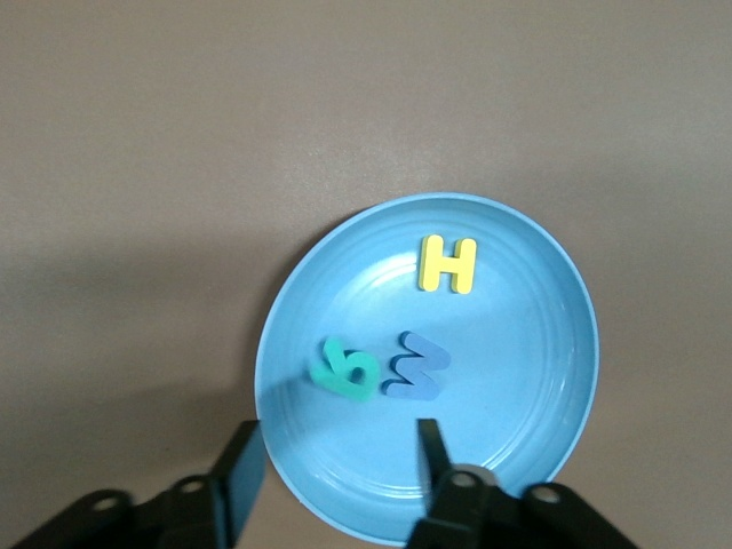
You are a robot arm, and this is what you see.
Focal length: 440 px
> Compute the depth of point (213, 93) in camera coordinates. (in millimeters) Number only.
225
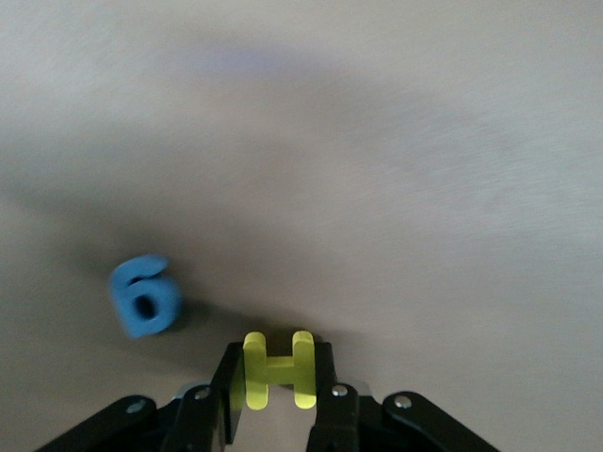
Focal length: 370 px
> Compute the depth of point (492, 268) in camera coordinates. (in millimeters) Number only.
154
